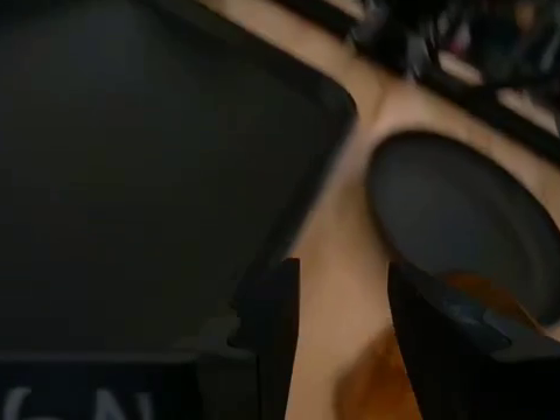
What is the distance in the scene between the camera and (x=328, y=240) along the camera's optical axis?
33.4 cm

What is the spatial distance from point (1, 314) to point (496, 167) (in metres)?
0.53

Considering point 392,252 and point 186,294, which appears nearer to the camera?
point 186,294

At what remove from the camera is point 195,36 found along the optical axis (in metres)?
0.45

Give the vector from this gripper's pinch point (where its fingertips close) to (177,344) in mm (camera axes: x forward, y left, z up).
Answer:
(132, 83, -64)

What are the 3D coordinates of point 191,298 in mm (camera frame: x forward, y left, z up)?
(262, 59, -60)

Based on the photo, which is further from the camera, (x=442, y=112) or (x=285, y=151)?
(x=442, y=112)

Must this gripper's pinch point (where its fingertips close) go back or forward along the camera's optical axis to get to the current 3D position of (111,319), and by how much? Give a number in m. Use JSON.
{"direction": "forward", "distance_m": 0.132}

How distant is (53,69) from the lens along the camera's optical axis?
1.161 ft

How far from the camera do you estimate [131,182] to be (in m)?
0.31

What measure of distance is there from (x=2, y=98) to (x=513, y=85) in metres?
0.62

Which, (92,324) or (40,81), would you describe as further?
(40,81)

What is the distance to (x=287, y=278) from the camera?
90mm

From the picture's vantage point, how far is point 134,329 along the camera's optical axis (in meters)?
0.24

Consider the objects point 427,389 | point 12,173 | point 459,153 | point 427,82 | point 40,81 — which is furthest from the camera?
point 427,82

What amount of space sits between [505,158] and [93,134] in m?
0.54

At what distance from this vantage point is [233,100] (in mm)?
404

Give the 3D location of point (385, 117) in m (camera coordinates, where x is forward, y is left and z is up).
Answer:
(0.500, -0.143, 0.125)

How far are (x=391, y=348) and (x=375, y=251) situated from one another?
95mm

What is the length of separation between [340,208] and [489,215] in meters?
0.20

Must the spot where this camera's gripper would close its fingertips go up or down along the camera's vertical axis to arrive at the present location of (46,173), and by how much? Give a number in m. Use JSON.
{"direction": "up", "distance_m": 0.047}

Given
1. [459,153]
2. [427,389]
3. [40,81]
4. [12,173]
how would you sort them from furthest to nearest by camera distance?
1. [459,153]
2. [40,81]
3. [12,173]
4. [427,389]

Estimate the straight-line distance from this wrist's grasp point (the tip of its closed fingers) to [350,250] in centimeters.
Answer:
23.2

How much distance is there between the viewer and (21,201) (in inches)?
10.66

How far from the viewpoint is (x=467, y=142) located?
510 millimetres

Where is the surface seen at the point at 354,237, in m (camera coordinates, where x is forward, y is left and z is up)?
(0.346, -0.069, -0.025)
